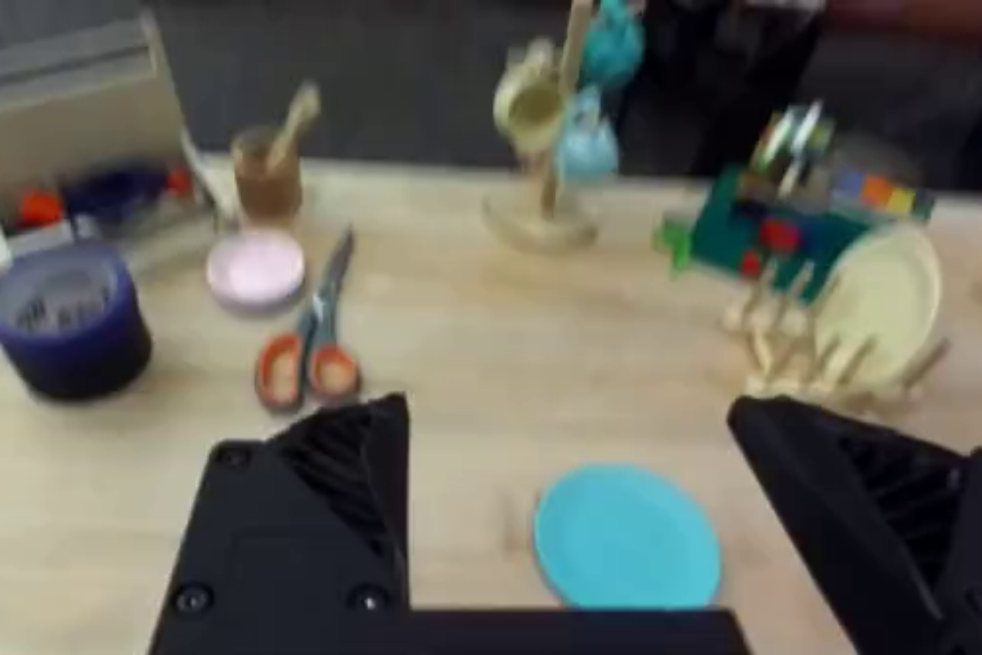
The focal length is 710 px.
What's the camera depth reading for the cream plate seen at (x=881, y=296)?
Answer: About 49.9 cm.
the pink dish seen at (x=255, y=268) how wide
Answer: Looks like 8.2 cm.
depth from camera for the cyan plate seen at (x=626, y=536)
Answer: 45.3 cm or so.
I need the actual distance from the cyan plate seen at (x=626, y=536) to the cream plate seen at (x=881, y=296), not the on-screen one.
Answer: It's about 25.3 cm.
